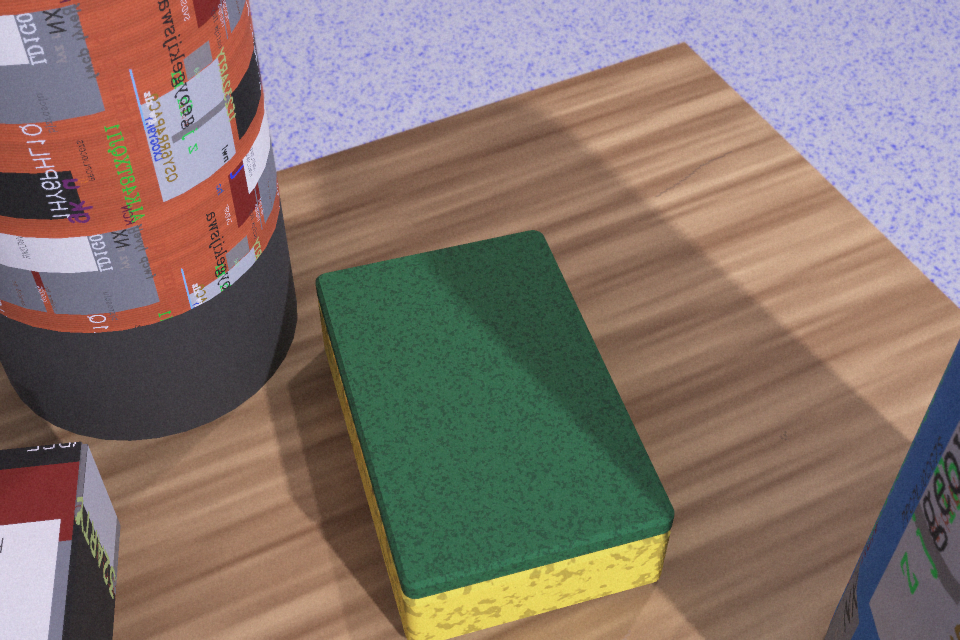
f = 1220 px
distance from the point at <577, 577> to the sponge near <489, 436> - 3.5 cm
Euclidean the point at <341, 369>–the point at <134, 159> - 6.9 cm
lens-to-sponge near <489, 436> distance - 26.4 cm
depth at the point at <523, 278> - 29.5 cm
